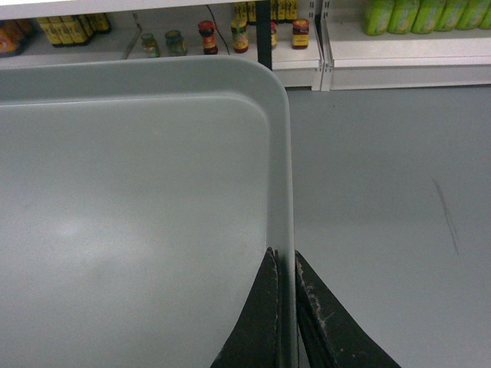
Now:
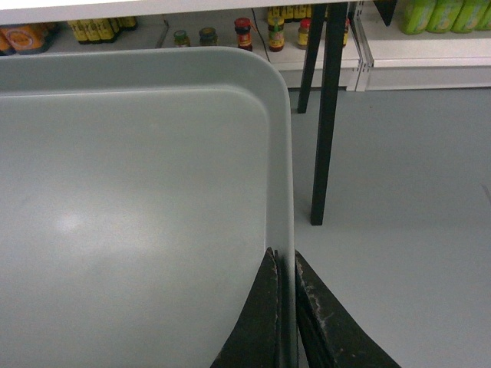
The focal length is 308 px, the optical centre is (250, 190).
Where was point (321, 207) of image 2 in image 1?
hidden
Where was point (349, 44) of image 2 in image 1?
[311, 44]
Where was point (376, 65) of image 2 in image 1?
[336, 65]
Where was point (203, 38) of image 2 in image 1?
[169, 41]
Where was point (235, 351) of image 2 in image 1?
on the gripper
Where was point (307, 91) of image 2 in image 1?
hidden
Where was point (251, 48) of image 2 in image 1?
[216, 50]
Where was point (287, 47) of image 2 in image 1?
[251, 48]
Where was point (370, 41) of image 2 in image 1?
[332, 41]
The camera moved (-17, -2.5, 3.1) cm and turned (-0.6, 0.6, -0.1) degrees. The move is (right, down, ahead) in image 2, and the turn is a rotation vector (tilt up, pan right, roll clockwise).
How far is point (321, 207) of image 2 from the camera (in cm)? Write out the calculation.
In image 1: hidden, so can't triangulate
Depth by eye: about 98.9 cm
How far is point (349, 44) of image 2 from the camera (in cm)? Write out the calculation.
In image 1: (311, 44)
Lens distortion: small
Without the rotation = (311, 44) rotated by (0.6, -0.6, 0.1) degrees = (308, 40)
Disparity in x = 308 - 349 = -41 px
Pixels from centre = 308 - 250 = 58 px
Depth = (focal length * move right - pixels from centre * move ahead) / disparity = (308 * (-17) - 58 * 3.1) / (-41) = (-5236 - 179.8) / (-41) = -5415.8 / (-41) = 132.1 cm
